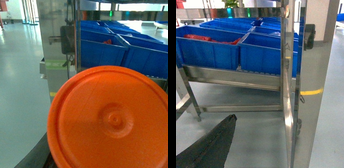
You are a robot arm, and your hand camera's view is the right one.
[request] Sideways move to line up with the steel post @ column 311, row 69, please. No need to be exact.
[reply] Right 0.04 meters
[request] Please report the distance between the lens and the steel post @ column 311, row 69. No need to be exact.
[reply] 0.20 meters
